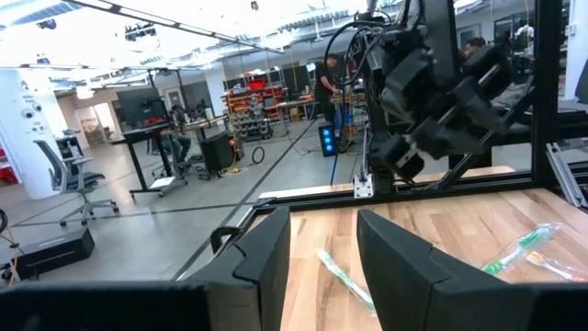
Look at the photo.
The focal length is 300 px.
Q: Is pixel (96, 38) less than 20ft out from the lens? True or false?
A: true
Q: Is pixel (100, 313) less than 0.2ft out from the lens? True or false?
A: true
Q: Is pixel (81, 251) less than 17ft out from the lens? True or false?
A: true
Q: Is pixel (184, 262) less than 2.7ft out from the lens? True or false?
A: false
Q: Is pixel (209, 87) less than 40ft out from the lens? True or false?
A: true
Q: Is pixel (288, 62) less than 40ft out from the lens? True or false?
A: true
Q: how far apart pixel (96, 38) and pixel (184, 262)
Use feet.
A: about 12.5ft
